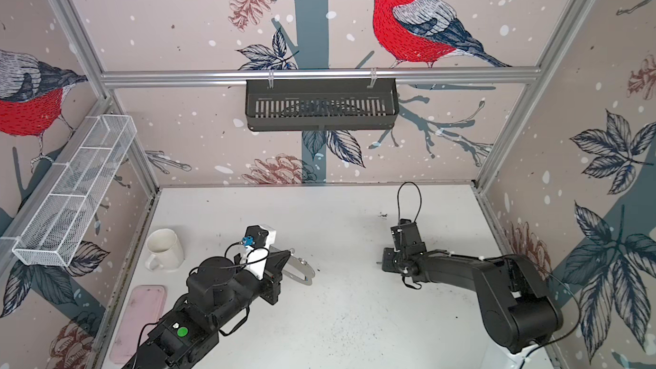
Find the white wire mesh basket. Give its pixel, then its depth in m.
(80, 182), 0.829 m
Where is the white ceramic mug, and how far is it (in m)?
(165, 249), 0.958 m
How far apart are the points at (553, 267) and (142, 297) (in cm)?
110.9
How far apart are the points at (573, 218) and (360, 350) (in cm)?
60.6
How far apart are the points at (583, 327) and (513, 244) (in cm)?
32.9
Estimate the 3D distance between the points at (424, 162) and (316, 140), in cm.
40.0
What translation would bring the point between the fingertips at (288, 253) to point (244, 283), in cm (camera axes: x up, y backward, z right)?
-4.3, 10.0, -7.3
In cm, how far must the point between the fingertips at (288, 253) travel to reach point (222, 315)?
19.4
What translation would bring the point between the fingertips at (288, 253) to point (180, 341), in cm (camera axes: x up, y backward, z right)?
-11.0, 19.3, -15.3
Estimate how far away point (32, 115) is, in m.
0.756
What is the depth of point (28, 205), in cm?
70.9
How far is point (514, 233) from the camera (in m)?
1.098
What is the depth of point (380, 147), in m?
1.185
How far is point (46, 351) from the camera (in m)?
0.784
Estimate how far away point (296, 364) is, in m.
0.854
